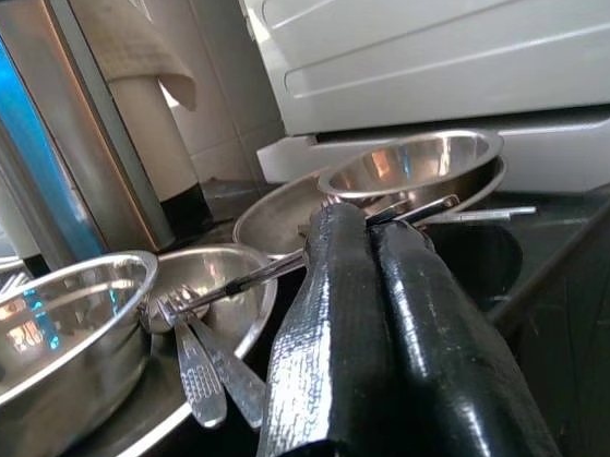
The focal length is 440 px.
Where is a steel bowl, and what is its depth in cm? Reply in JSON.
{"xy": [425, 167], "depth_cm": 32.5}
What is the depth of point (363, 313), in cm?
6.1
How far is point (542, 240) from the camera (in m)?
0.250
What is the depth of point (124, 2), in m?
0.469
